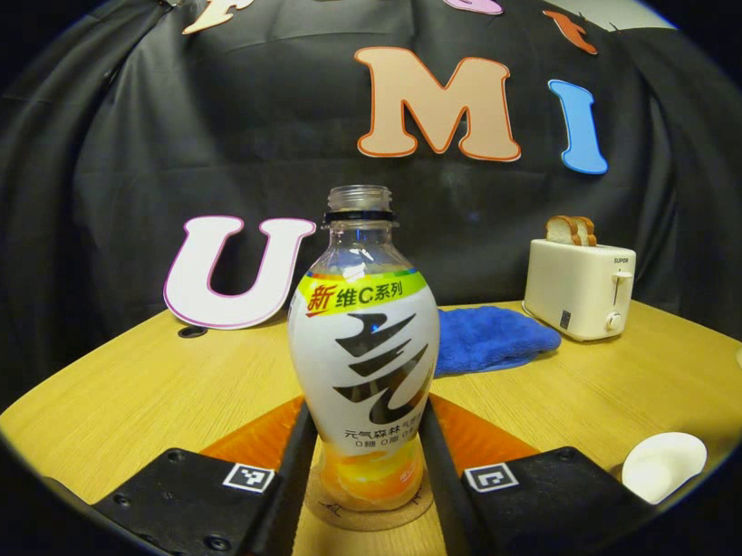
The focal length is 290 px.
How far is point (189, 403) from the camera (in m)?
0.239
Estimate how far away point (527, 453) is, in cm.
7.3
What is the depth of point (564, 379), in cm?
26.1
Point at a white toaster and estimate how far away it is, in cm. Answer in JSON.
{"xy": [577, 295], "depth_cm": 35.4}
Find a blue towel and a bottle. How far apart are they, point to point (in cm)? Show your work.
Blue towel: pixel (493, 338), depth ≈ 34.9 cm
Bottle: pixel (364, 313), depth ≈ 8.8 cm
Gap across the image ≈ 18.6 cm
Depth gap = 34.9 - 8.8 = 26.1 cm
Total distance = sqrt(gap across the image^2 + depth gap^2) = sqrt(18.6^2 + 26.1^2) = 32.0 cm
